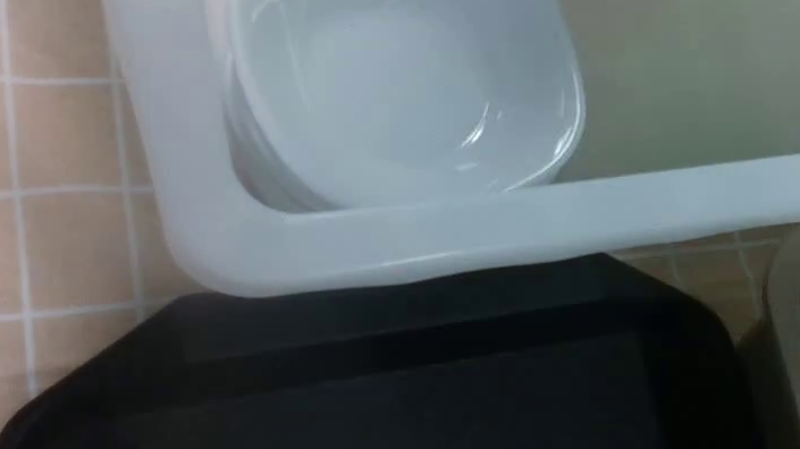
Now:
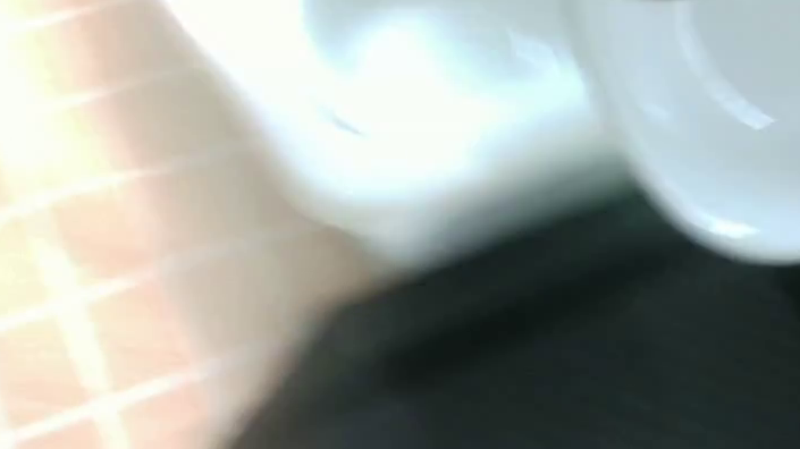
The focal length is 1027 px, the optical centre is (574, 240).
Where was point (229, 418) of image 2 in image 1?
[38, 376]
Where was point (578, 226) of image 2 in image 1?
hidden
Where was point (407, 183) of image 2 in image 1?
[271, 257]
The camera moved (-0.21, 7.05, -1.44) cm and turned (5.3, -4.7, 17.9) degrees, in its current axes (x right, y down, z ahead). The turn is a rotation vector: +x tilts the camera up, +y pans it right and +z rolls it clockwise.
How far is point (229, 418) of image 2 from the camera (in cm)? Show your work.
Same point in image 1: (38, 376)
Lens distortion: small
Without the rotation = (38, 376) rotated by (-5.3, 4.7, -17.9) degrees = (209, 610)
Disparity in y = 610 - 418 = 192 px
Pixels from centre = 610 - 240 = 370 px
Depth = (focal length * move down - pixels from centre * move ahead) / disparity = (1027 * 7.05 - 370 * (-1.44)) / 192 = (7240.35 - (-532.8)) / 192 = 7773.15 / 192 = 40.5 cm
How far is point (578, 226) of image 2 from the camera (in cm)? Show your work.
Same point in image 1: hidden, so can't triangulate
Depth ~ 43.9 cm
